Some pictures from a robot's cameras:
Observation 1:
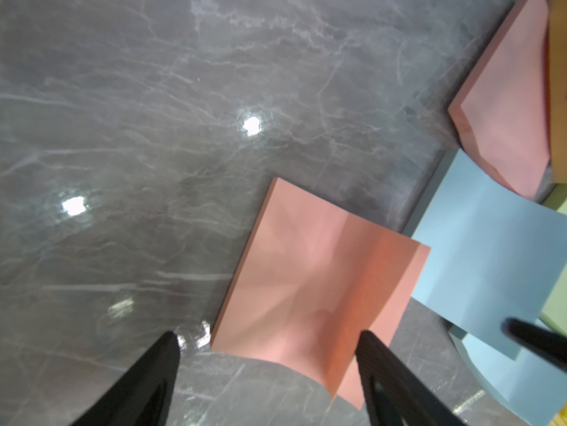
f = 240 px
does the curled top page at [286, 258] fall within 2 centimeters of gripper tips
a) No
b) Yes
a
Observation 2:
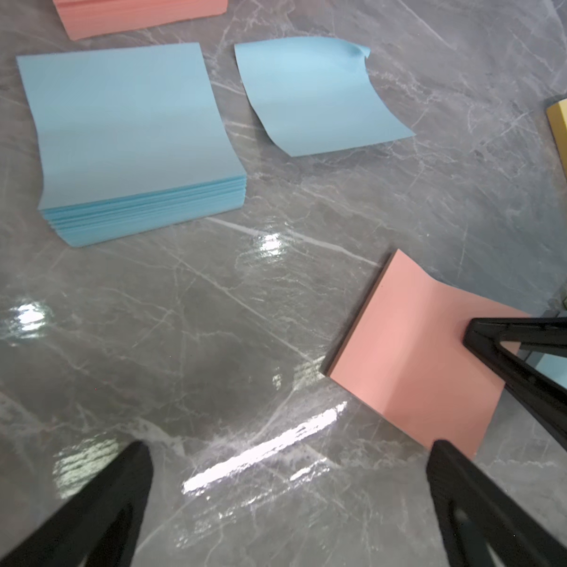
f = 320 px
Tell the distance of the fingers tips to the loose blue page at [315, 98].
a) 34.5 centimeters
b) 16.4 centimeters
b
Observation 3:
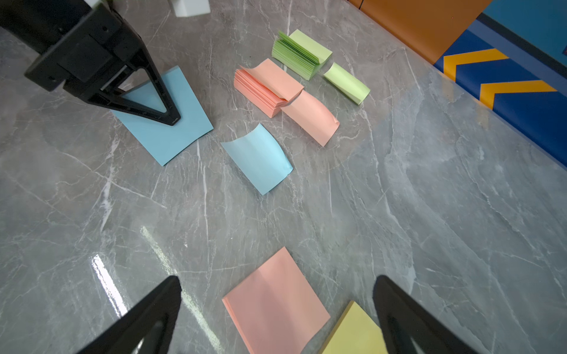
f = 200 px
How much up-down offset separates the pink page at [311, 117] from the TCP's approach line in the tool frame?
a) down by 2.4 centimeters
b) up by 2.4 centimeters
b
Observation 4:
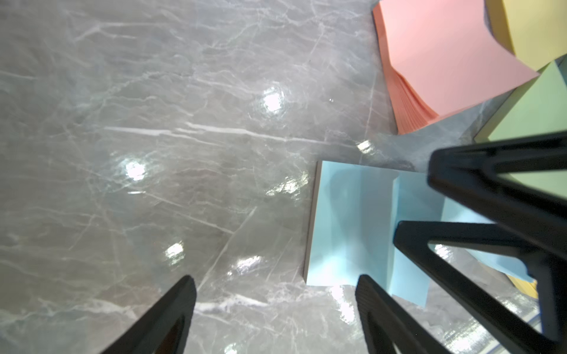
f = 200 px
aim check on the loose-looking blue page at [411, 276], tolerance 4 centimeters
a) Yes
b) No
b
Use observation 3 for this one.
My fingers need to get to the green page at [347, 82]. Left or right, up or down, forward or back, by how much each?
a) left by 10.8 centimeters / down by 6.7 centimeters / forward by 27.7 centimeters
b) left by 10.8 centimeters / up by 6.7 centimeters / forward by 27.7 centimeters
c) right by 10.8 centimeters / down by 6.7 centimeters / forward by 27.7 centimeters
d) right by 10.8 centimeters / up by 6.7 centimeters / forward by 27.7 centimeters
d
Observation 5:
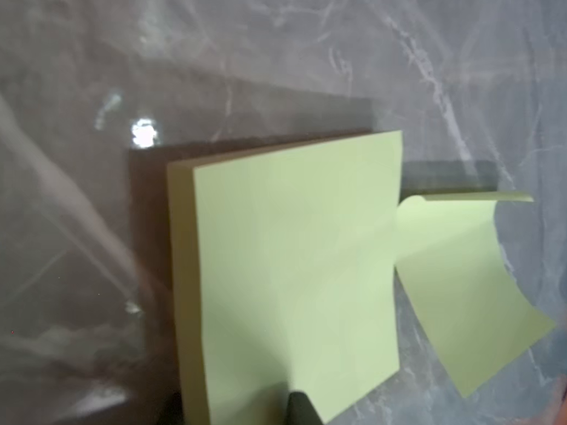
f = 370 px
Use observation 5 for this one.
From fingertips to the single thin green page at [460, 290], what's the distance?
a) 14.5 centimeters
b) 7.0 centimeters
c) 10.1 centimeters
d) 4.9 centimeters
c
